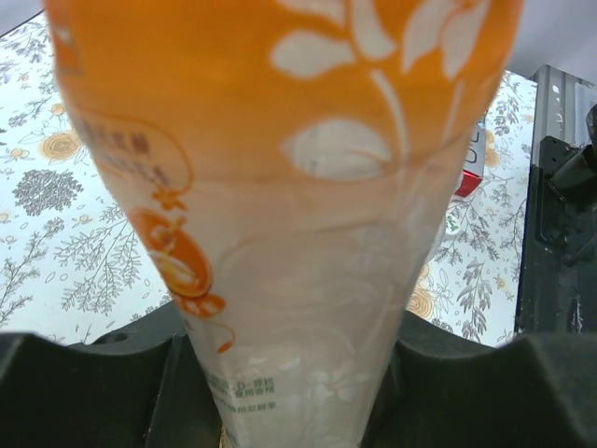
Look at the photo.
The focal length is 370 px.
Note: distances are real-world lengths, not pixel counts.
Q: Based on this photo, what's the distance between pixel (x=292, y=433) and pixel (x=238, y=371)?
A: I get 1 inch.
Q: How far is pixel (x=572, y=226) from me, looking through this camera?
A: Somewhere near 18 inches.
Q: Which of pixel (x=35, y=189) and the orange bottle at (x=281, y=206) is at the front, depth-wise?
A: Looks like the orange bottle at (x=281, y=206).
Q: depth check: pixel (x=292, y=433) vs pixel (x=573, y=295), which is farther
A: Pixel (x=573, y=295).
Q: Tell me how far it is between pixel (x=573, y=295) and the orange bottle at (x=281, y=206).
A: It comes to 19 inches.
